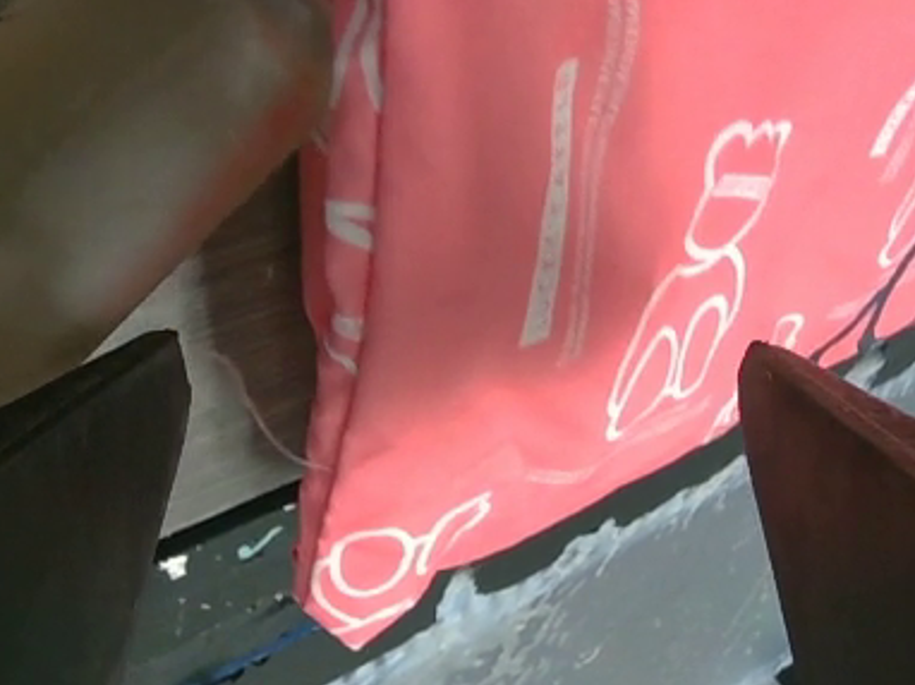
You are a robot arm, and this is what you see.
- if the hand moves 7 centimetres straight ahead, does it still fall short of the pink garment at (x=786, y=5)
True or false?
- False
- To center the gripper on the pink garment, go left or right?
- Right
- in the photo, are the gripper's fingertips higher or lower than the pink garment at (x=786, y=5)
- Lower
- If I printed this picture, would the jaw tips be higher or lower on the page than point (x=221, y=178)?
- Lower
